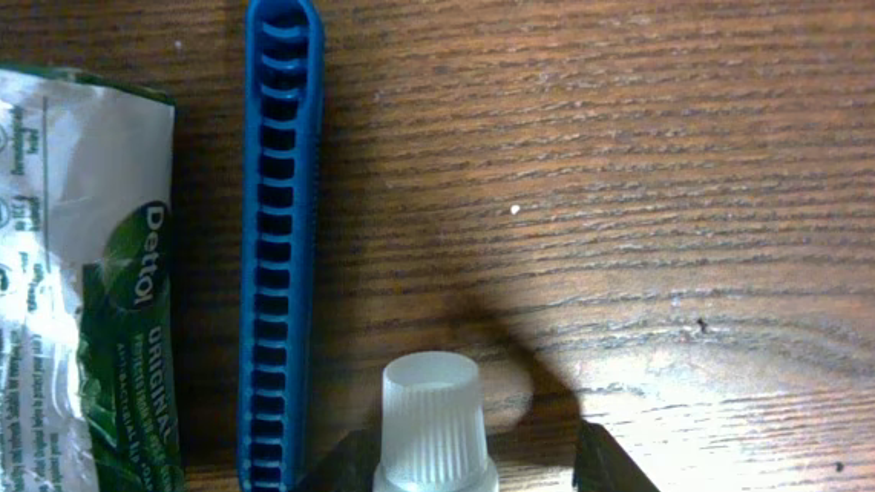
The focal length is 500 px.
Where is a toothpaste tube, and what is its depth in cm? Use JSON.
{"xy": [432, 437], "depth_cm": 8.1}
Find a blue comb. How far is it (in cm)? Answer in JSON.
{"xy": [281, 246], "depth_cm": 8.2}
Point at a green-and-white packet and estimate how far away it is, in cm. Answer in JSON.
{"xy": [62, 305], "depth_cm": 6.4}
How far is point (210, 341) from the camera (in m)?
0.092
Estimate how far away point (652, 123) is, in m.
0.089
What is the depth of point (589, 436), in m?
0.088
